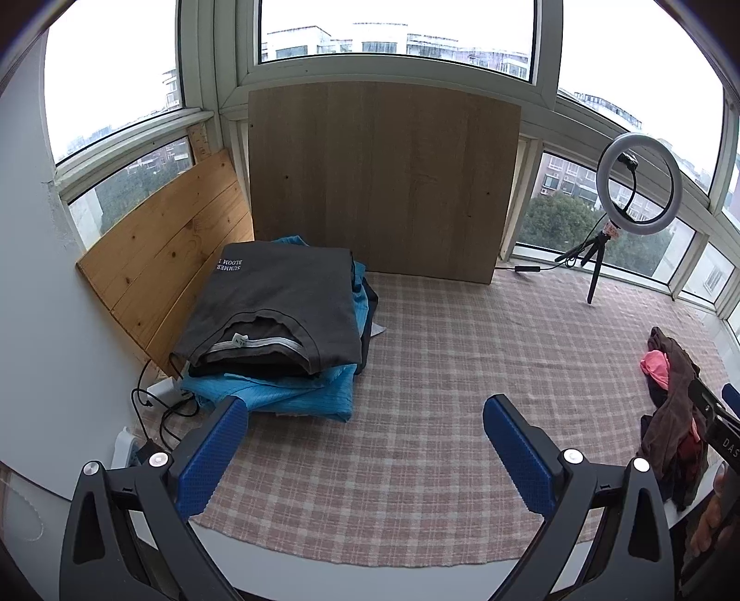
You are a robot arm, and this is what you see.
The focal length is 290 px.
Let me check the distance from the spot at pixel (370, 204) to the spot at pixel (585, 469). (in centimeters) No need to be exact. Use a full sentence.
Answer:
The Euclidean distance from the spot at pixel (370, 204) to the spot at pixel (585, 469) measures 52 centimeters.
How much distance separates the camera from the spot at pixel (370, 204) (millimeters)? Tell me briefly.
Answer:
The spot at pixel (370, 204) sits 508 millimeters from the camera.
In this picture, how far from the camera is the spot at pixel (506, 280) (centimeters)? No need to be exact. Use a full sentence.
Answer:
The camera is separated from the spot at pixel (506, 280) by 59 centimeters.
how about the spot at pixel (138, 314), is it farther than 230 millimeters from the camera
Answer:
Yes.
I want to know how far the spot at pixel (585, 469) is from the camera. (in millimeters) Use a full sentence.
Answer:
The z-distance from the camera to the spot at pixel (585, 469) is 54 millimeters.
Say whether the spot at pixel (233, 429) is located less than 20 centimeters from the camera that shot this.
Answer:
Yes.
